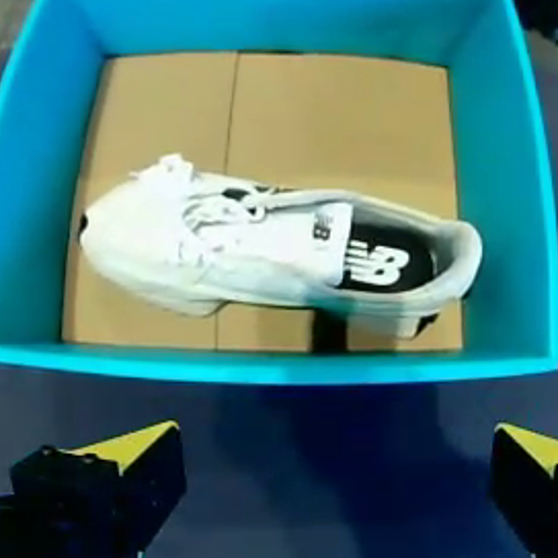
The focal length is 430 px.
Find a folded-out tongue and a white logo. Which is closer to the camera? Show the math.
Folded-out tongue: pixel (306, 236), depth ≈ 25.8 cm
White logo: pixel (380, 263), depth ≈ 32.0 cm
Depths: 25.8 < 32.0
Closer to the camera: folded-out tongue
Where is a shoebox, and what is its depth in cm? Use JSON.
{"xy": [261, 11], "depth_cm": 32.0}
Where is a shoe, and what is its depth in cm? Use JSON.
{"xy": [189, 241], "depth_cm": 26.4}
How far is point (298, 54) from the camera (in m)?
0.383
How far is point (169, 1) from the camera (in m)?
0.292
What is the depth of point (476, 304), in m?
0.344
